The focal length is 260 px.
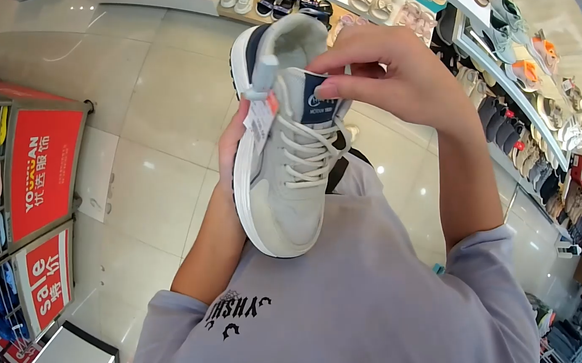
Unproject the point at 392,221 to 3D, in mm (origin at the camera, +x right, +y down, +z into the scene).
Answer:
(152, 57, 359)

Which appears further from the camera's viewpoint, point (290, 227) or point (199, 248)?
point (199, 248)

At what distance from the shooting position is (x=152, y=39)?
122.3 centimetres

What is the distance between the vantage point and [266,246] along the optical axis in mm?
255

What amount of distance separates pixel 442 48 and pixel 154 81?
5.066 feet

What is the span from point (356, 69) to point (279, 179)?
12.4 centimetres

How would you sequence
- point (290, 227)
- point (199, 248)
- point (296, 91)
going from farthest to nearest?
point (199, 248), point (290, 227), point (296, 91)

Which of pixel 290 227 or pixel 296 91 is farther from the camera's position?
pixel 290 227

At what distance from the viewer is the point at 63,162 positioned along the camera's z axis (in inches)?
40.24

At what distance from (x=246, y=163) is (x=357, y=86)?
13.9 cm

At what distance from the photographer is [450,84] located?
0.158m

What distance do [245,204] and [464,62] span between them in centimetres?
149.1

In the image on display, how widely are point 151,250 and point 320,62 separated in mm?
1863

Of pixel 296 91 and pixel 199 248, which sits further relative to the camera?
pixel 199 248

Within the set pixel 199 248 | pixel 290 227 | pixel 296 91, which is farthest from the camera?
pixel 199 248

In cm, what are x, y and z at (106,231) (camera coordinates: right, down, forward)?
(-122.0, 31.6, 136.6)

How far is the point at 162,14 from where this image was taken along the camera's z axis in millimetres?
1169

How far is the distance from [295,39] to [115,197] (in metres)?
1.562

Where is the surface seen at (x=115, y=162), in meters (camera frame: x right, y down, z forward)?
(-1.078, -0.137, 1.328)

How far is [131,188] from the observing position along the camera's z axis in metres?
1.368

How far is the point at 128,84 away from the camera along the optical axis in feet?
4.111

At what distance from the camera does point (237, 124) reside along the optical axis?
266 millimetres

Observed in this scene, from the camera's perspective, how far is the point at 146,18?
3.935ft
